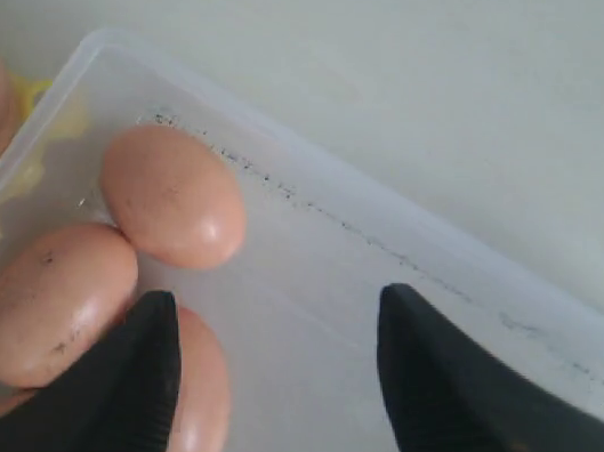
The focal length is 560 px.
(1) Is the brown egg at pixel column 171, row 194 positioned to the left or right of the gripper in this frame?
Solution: left
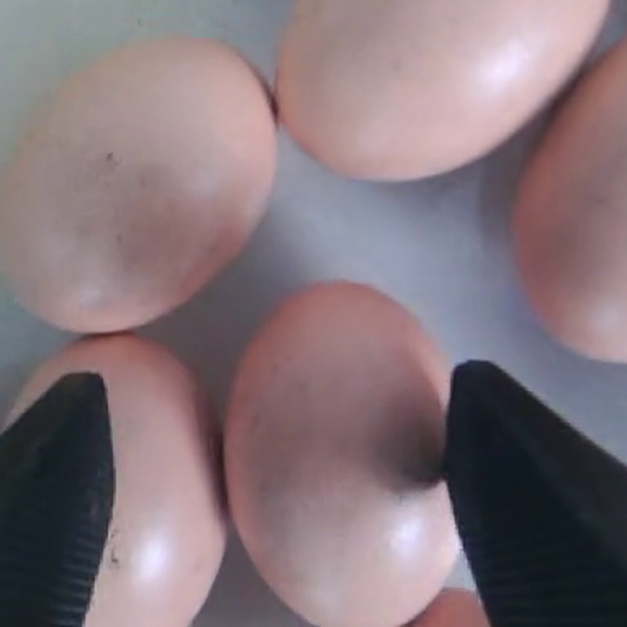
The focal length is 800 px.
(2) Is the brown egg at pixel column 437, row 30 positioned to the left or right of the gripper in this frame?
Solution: right
